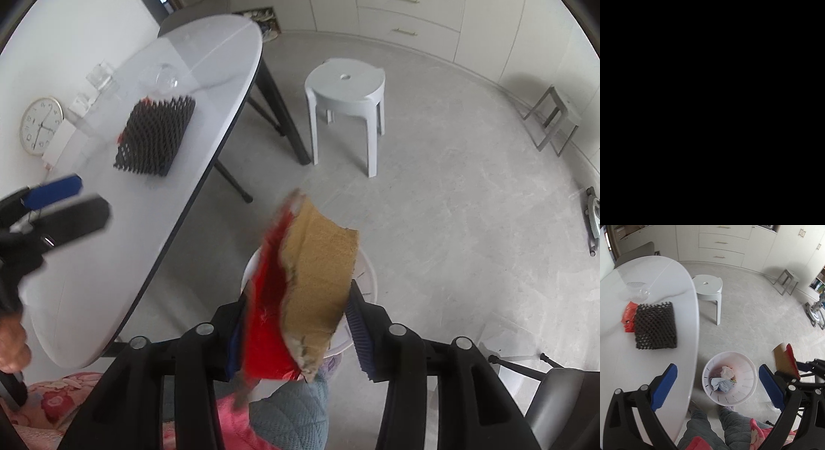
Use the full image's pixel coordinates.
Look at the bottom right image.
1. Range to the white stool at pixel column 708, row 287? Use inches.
30.4 in.
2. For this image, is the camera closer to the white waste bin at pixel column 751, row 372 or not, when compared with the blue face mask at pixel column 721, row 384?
Yep.
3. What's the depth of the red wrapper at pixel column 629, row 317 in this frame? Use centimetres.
26.0 cm.
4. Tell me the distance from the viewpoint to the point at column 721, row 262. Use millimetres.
1582 mm.
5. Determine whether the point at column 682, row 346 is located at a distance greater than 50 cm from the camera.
Nope.
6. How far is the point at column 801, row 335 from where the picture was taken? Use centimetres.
116.4 cm.
